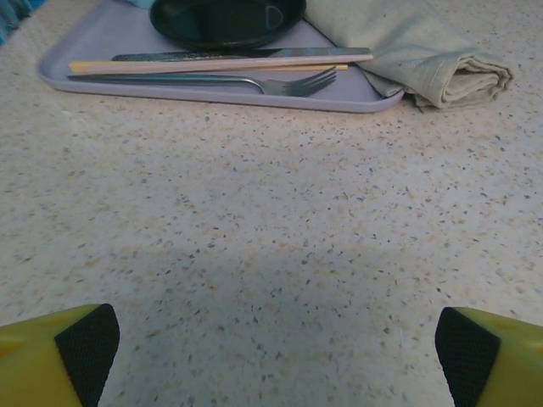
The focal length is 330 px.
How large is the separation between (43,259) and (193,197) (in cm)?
9.1

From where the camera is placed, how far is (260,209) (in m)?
0.201

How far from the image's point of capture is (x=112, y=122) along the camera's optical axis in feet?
0.830

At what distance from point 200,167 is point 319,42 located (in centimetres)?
17.3

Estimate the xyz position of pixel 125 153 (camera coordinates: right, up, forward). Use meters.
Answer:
(-0.104, 0.035, 0.233)

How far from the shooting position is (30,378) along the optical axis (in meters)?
0.065

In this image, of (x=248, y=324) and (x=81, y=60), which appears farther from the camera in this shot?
(x=81, y=60)

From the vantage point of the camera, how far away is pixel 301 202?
0.204m

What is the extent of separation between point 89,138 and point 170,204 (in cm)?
9.5

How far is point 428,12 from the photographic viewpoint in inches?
10.89

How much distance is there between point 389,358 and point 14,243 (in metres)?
0.214

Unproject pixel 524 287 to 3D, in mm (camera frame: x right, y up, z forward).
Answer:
(131, -43, 168)

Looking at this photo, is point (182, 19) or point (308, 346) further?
point (182, 19)

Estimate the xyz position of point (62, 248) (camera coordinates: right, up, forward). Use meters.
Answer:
(-0.121, -0.026, 0.189)

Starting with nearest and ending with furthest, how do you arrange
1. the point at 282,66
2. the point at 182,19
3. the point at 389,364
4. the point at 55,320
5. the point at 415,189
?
the point at 55,320
the point at 389,364
the point at 415,189
the point at 282,66
the point at 182,19

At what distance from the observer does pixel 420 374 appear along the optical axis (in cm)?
14.6

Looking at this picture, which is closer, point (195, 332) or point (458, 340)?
point (458, 340)

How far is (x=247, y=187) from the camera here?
0.212 m

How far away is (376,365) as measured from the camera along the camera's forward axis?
14.9 centimetres

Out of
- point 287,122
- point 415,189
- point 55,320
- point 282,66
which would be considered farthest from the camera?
point 282,66

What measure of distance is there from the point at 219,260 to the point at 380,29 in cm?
24.0

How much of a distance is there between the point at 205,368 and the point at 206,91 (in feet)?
0.641

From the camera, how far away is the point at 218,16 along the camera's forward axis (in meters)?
0.321
